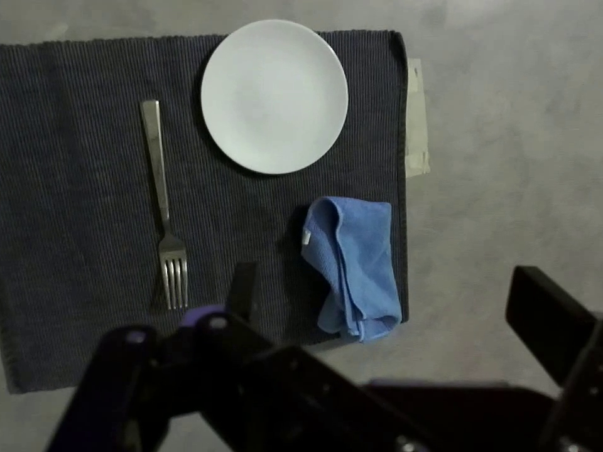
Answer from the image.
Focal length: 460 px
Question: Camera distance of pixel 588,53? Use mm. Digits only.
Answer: 507

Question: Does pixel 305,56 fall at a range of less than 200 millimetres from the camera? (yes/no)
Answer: no

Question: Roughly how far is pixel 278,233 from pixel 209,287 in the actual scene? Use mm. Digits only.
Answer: 91

